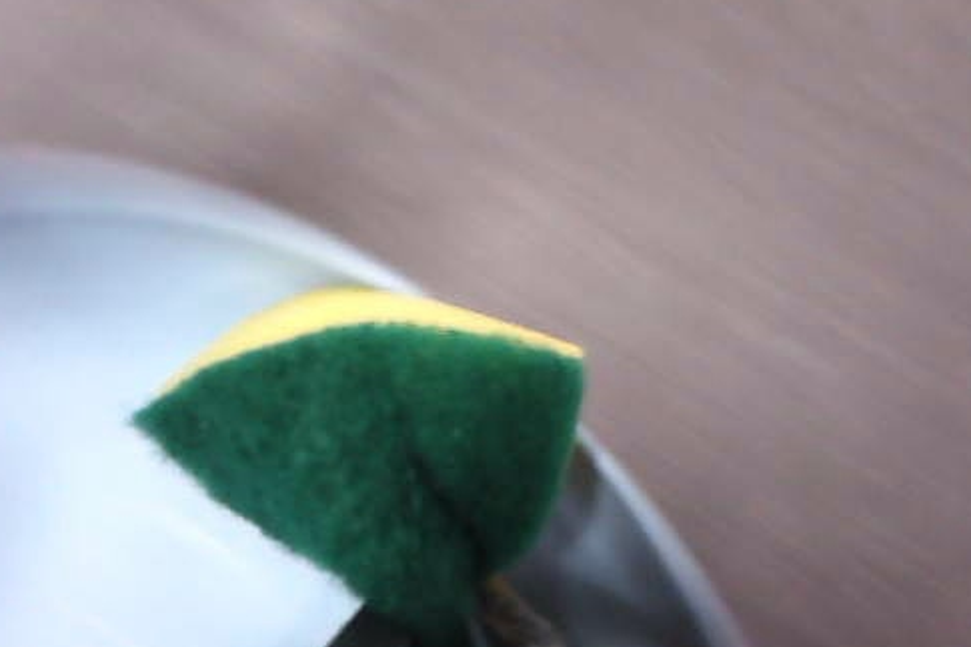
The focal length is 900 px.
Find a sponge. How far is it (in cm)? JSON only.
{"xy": [389, 431], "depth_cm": 10.2}
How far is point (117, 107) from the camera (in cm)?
39.5
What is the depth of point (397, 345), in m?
0.10
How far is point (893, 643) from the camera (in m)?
0.30
